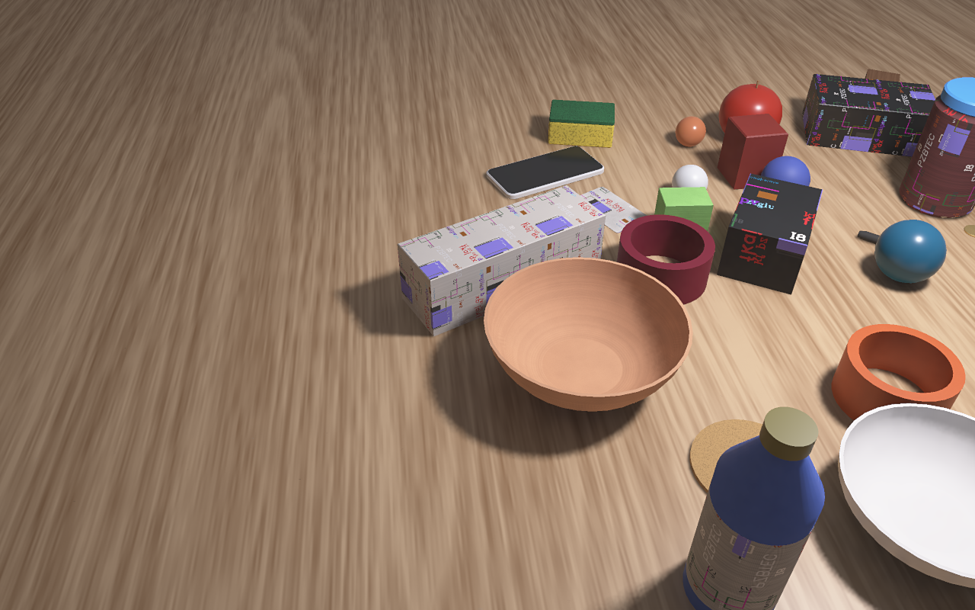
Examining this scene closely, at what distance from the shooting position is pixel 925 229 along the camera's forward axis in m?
0.792

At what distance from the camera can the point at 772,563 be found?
0.484m

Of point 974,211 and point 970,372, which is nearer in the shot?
point 970,372

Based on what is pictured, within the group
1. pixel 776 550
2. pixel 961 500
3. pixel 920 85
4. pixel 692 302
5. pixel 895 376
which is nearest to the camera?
pixel 776 550

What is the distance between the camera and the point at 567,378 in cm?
71.8

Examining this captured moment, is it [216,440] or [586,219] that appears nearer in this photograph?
[216,440]

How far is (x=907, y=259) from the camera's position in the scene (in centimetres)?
79.1

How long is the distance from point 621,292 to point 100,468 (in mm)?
491

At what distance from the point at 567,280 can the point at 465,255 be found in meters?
0.106

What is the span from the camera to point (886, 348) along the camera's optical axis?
2.348 feet

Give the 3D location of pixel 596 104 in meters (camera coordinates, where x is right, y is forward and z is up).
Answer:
(0.150, 1.062, 0.275)

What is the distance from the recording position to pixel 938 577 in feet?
1.764

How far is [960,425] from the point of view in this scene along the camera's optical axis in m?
0.633

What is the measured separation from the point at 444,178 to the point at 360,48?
1.448 feet

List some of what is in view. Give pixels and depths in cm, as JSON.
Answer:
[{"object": "plug", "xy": [868, 236], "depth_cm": 88.1}, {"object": "box", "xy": [769, 233], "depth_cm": 78.8}]

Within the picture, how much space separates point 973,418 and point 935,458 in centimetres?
4.4

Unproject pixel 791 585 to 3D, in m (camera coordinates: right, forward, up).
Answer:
(0.221, 0.566, -0.205)

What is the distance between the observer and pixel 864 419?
2.062 ft
